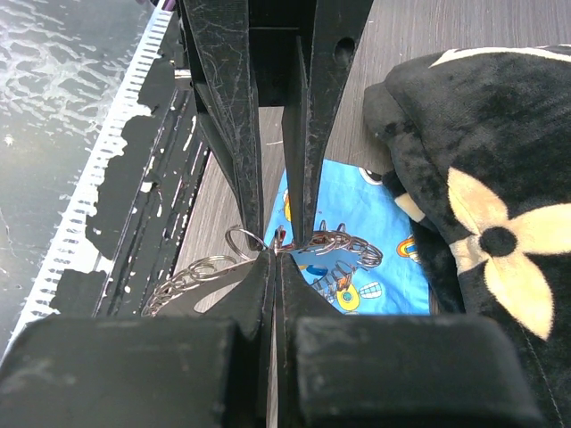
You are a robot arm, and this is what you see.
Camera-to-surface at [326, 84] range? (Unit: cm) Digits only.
13.0
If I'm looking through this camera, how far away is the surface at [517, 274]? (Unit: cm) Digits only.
26.4
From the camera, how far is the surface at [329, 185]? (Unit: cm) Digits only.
41.0
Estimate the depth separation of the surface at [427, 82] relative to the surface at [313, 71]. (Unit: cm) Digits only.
20.6
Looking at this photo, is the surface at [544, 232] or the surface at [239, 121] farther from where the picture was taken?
surface at [544, 232]
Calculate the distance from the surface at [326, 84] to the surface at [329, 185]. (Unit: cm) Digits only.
28.3
